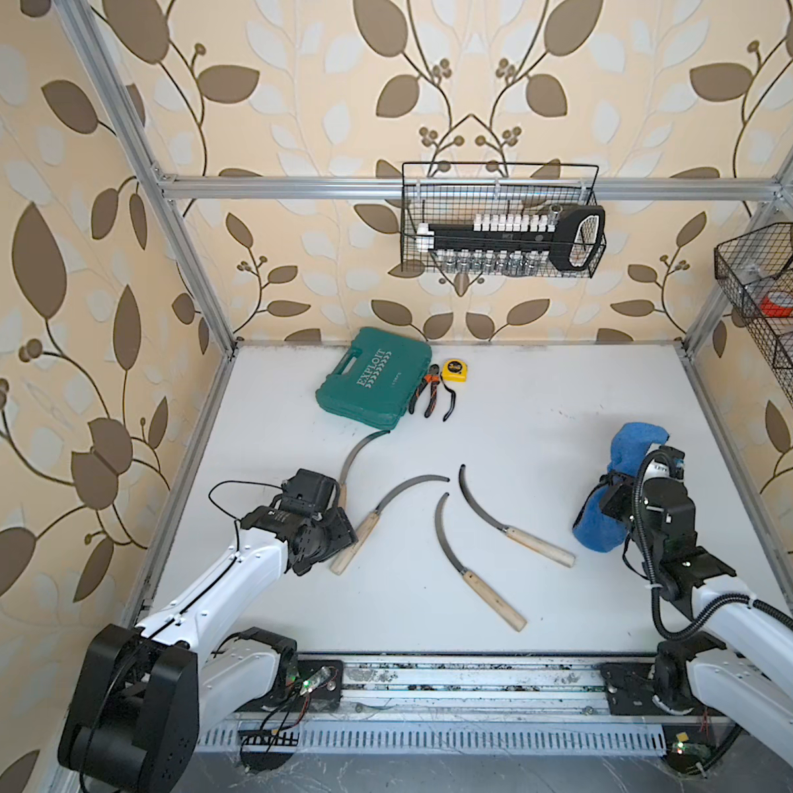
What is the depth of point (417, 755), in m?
0.707
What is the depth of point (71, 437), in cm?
74.3
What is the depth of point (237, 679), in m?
0.560
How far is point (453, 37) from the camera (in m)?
0.764
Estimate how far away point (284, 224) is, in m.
1.009
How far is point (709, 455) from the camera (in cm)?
104.6
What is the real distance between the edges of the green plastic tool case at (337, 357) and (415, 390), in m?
0.214
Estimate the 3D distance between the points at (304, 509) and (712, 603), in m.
0.524
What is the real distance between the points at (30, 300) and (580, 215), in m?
0.832
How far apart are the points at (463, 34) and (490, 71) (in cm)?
6.9
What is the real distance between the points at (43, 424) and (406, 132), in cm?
74.2
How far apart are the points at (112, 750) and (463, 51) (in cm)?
97.6
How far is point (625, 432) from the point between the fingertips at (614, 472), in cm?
7.6
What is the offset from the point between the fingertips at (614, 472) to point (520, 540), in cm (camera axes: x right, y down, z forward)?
-16.3, 13.1, 2.8
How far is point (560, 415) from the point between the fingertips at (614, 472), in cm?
24.3
